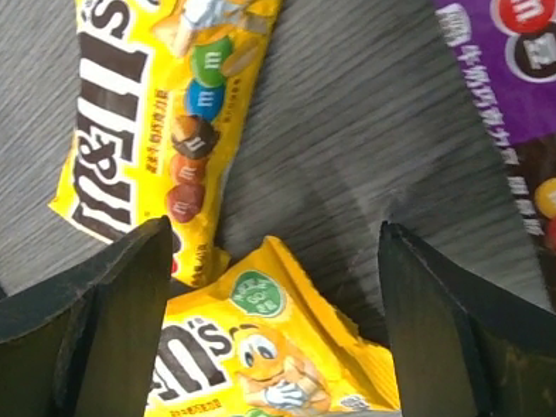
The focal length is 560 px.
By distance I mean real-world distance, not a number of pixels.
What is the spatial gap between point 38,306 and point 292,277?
7.9 cm

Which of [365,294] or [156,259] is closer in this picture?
[156,259]

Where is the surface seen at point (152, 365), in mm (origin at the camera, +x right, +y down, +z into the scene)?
(-29, 36, 131)

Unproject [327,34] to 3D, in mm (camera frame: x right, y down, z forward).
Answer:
(12, -43, 135)

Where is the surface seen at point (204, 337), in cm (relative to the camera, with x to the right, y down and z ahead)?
(-2.3, 4.0, 17.6)

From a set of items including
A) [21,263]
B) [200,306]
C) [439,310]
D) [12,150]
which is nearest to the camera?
[439,310]

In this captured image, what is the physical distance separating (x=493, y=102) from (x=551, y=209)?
0.077 ft

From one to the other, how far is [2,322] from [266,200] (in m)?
0.097

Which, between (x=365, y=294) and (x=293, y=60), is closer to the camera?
(x=293, y=60)

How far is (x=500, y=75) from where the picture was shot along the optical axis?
0.102 meters

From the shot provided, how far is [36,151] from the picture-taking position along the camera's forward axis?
0.689 feet

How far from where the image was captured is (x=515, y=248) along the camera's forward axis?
0.136m

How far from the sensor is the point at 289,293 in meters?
0.154

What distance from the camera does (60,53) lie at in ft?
0.598

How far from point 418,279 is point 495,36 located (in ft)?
0.157

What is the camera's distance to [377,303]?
16.3 cm

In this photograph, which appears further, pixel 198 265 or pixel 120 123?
pixel 198 265

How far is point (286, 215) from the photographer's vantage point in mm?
165

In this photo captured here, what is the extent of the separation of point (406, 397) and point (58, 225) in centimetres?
15.8

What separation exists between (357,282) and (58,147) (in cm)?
11.9

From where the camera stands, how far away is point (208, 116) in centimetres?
13.9

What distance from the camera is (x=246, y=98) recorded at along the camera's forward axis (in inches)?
5.71

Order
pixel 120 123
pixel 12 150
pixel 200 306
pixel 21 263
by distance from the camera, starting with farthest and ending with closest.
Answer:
1. pixel 21 263
2. pixel 12 150
3. pixel 200 306
4. pixel 120 123
